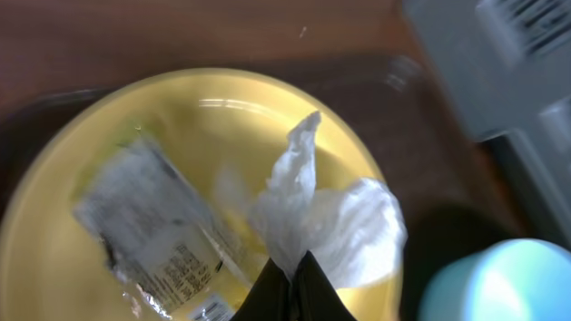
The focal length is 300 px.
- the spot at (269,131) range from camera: 19 centimeters
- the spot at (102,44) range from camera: 18 centimeters
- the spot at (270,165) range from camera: 18 centimeters
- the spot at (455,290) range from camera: 15 centimeters
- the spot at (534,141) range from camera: 21 centimeters
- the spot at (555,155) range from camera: 20 centimeters
